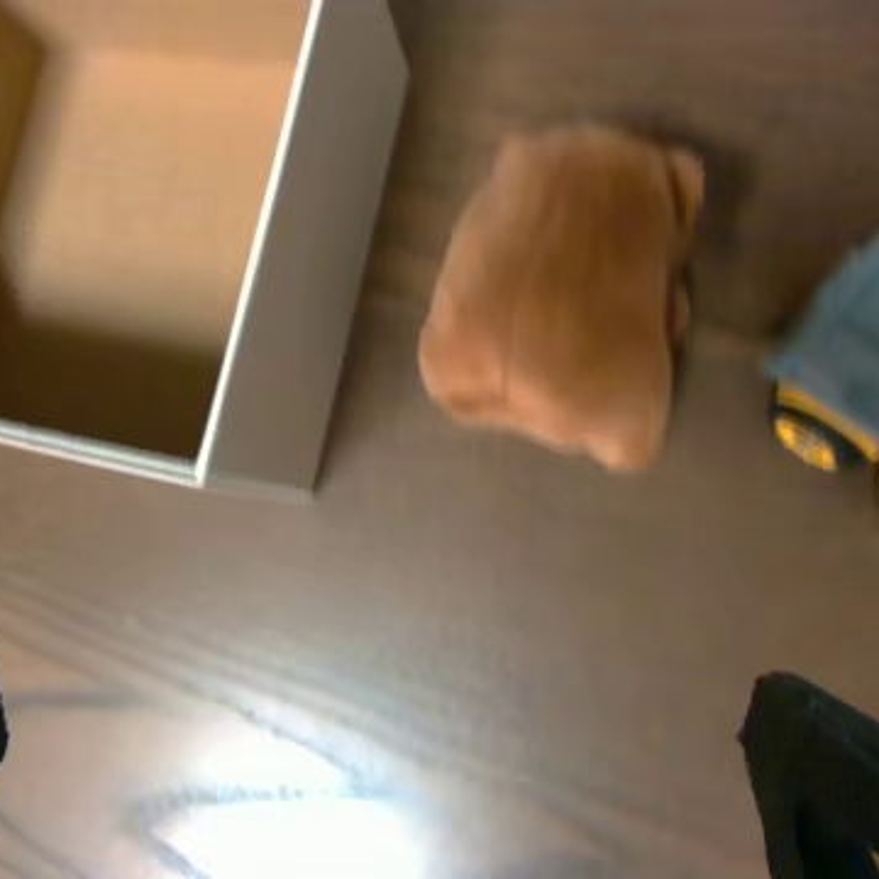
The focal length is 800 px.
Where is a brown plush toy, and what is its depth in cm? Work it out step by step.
Pixel: (555, 328)
Edges: (527, 436), (618, 132)
Apparent span = √((618 - 527)² + (436 - 132)²) = 317 px
Physical span ≈ 9.6 cm
Depth = focal length · physical span / apparent span = 800 · 9.6 / 317 = 24.2 cm
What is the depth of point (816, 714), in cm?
8.2
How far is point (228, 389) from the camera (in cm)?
23.1
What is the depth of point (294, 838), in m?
0.31
